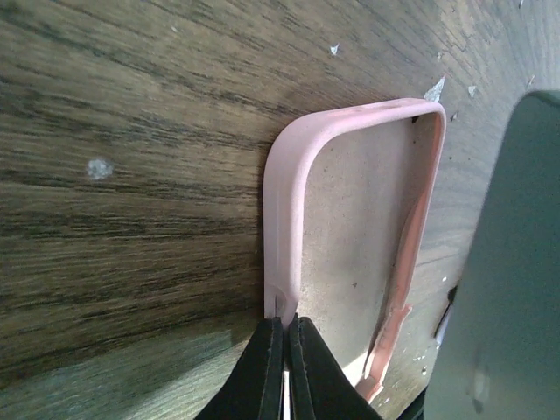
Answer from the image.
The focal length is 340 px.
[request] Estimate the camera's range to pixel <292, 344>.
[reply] 7.7 cm.
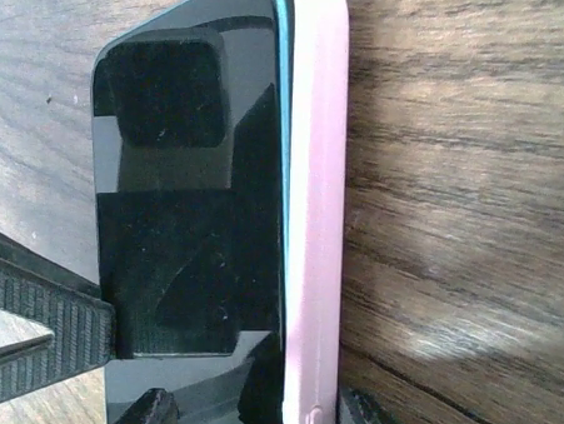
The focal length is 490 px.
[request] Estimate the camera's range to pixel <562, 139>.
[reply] 7.3 cm.
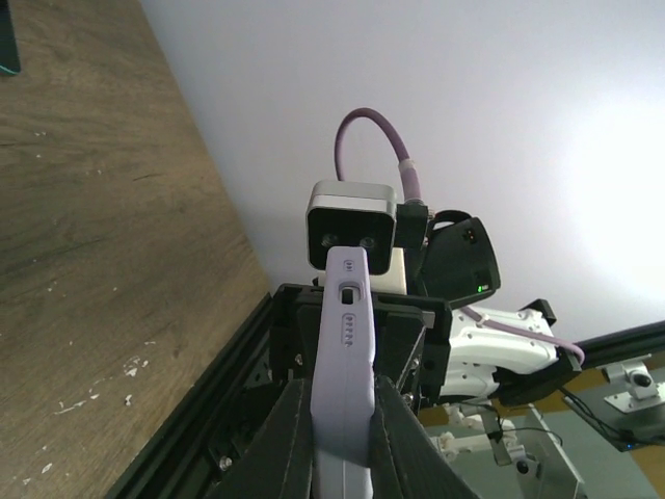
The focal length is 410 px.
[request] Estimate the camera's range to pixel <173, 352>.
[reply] 46.6 cm.
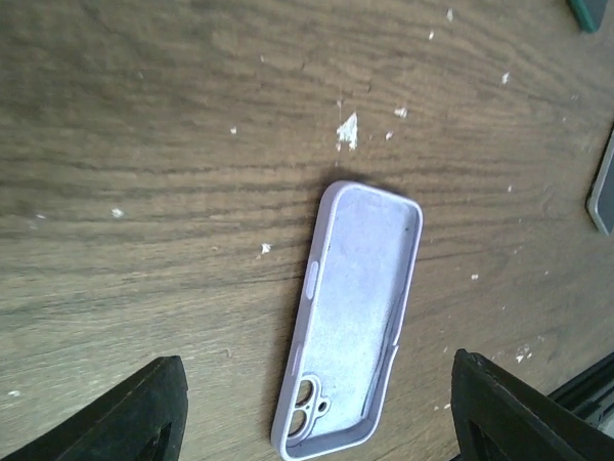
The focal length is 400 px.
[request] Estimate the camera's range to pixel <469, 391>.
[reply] 8.3 cm.
